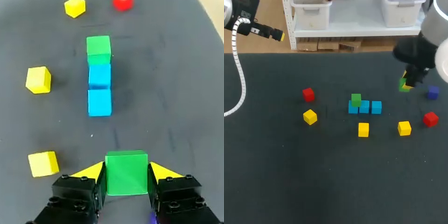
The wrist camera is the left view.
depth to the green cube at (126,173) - 9.5cm
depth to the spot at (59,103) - 22.1cm
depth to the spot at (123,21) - 26.3cm
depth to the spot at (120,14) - 26.8cm
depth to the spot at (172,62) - 24.6cm
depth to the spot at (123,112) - 22.3cm
